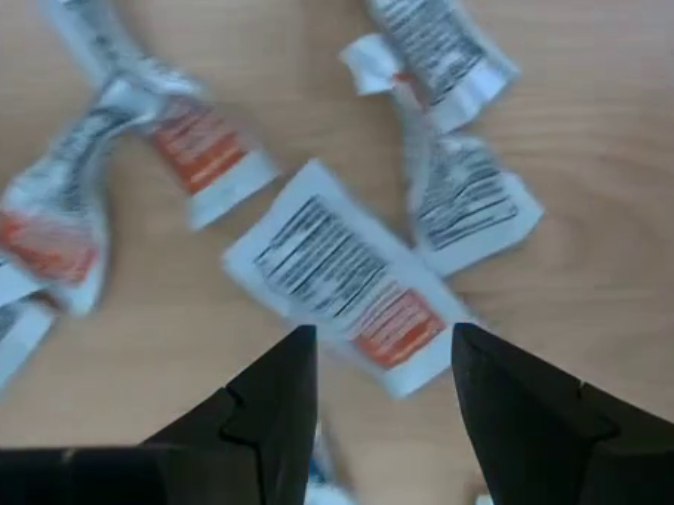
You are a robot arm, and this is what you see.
the white packet seen at (339,274) depth (from camera) ... 4.4 in
the spot at pixel (467,215) depth (from camera) ... 4.2 in
the spot at pixel (467,252) depth (from camera) ... 4.4 in
the spot at pixel (181,42) depth (from camera) ... 3.7 in
the spot at pixel (658,141) depth (from camera) ... 4.1 in
the spot at pixel (254,421) depth (from camera) ... 2.5 in
distance the white packet seen at (339,274) to the spot at pixel (658,141) ... 3.0 in
distance from camera to the spot at pixel (184,141) ... 3.9 in
